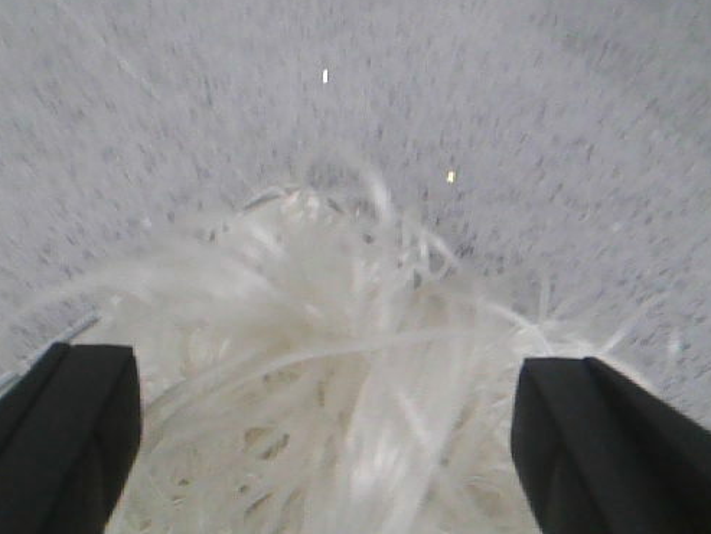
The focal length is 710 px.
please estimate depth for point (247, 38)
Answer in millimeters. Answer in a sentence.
In this image, the depth of point (247, 38) is roughly 323mm.
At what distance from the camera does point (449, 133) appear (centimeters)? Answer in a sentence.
Relative to the camera, point (449, 133) sits at a depth of 31.1cm.
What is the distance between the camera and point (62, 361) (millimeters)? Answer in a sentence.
The distance between the lens and point (62, 361) is 102mm.
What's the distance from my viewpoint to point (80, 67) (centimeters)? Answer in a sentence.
The distance between the lens and point (80, 67) is 30.7cm.
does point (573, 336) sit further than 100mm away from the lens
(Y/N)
Y
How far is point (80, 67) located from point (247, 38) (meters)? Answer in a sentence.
The estimated distance from point (247, 38) to point (80, 67) is 0.075m.
